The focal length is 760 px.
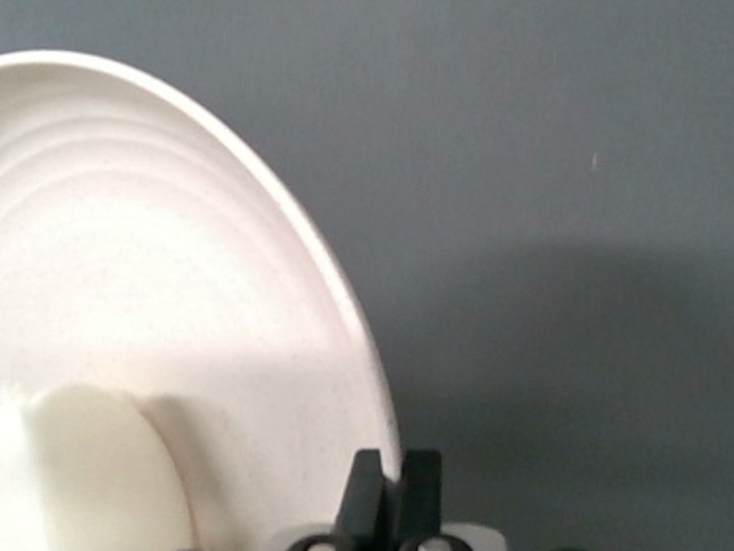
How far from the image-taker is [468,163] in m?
0.34

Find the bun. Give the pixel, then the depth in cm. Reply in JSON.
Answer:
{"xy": [63, 500], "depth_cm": 19.1}

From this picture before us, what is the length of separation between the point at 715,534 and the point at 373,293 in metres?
0.18

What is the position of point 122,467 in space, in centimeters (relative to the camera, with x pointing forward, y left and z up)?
(20.2, 6.2, -4.9)

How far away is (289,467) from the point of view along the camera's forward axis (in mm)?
199

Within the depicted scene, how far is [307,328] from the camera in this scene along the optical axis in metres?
0.19

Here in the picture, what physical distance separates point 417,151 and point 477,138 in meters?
0.03

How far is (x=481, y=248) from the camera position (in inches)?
13.46

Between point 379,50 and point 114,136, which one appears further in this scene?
point 379,50

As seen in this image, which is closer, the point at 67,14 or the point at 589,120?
the point at 589,120

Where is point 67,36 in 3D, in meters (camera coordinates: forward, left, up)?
(0.441, 0.170, 0.137)

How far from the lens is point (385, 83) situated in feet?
1.16

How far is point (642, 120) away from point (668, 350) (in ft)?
0.32

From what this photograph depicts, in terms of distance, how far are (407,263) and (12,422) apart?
0.651 feet

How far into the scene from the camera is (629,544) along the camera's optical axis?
12.85 inches

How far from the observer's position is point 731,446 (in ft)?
0.99

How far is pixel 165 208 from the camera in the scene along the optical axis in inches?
8.19

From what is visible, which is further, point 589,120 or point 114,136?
point 589,120
